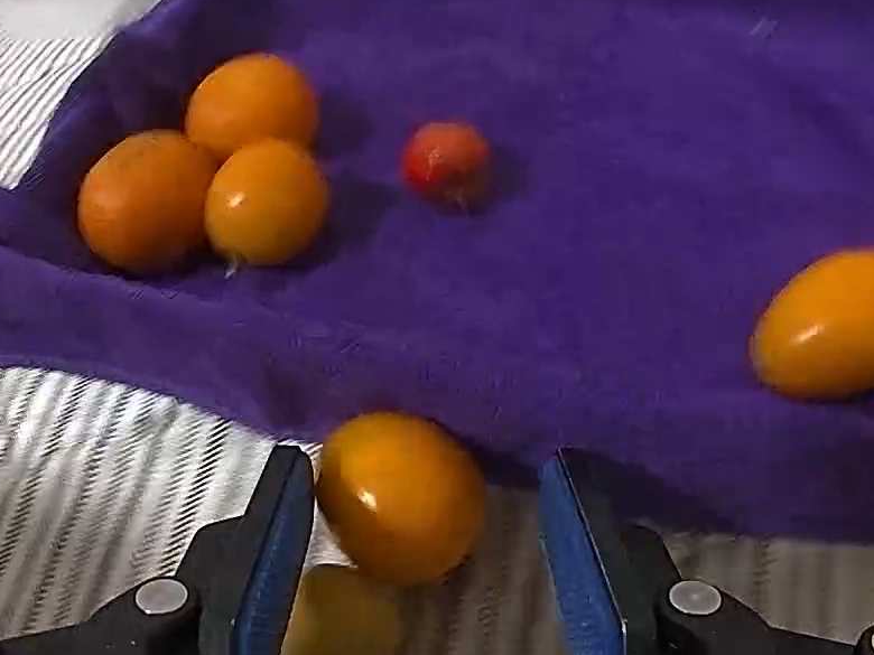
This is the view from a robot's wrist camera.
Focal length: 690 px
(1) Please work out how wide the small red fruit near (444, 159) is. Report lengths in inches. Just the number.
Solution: 0.9
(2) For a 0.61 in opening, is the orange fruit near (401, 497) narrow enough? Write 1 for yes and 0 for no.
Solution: 0
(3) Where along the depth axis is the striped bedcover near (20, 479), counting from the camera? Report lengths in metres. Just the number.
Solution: 0.156
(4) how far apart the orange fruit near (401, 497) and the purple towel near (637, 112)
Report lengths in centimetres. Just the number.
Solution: 14.7
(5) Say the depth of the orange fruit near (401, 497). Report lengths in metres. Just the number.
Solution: 0.113
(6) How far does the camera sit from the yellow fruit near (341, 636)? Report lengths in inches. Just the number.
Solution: 4.3
